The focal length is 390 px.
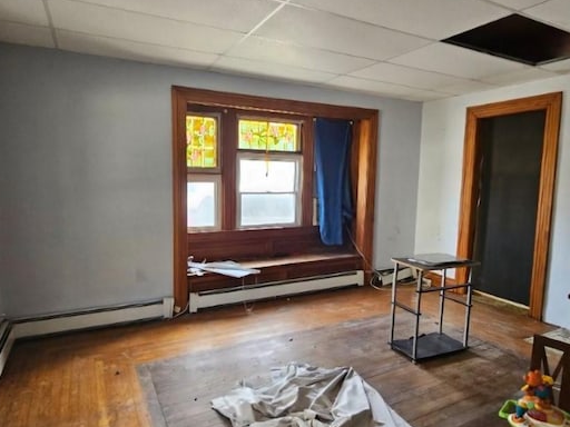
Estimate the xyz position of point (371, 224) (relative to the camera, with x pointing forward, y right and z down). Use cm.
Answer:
(499, 111, 13)

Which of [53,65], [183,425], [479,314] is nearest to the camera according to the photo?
[183,425]

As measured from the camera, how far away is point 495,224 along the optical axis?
4448 millimetres

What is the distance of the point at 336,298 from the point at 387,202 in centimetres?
145

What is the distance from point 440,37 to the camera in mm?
2659

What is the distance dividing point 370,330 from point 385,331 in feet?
0.46

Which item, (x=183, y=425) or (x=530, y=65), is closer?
(x=183, y=425)

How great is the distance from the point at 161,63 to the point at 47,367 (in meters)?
2.61

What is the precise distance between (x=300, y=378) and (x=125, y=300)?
1920mm

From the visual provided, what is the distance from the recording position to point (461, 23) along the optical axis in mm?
2408

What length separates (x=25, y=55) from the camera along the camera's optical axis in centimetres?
314

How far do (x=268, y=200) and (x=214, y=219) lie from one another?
744 mm

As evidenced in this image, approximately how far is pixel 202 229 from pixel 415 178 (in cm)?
286

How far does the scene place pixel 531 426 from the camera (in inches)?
55.2

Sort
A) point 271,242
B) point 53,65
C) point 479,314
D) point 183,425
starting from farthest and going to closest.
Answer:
point 271,242
point 479,314
point 53,65
point 183,425

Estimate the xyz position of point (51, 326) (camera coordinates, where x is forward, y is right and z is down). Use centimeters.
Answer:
(338, -194, 94)

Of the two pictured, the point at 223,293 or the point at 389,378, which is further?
the point at 223,293

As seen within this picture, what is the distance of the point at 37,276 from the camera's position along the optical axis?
11.0ft

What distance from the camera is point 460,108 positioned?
4596mm

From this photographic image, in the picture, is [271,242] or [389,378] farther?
[271,242]

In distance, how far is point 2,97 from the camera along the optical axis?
122 inches

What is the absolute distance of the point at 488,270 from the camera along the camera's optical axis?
4552mm

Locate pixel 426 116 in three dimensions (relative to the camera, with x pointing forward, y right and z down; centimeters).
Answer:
(506, 186, -128)
